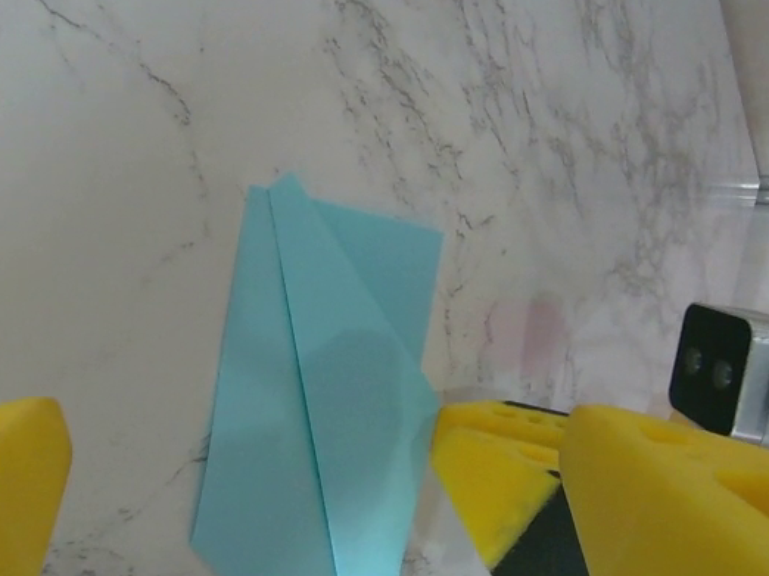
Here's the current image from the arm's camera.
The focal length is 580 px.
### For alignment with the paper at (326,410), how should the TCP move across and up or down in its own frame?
You'd move 0.004 metres right and 0.071 metres down.

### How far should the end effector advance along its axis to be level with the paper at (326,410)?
That'd be 0.077 metres.

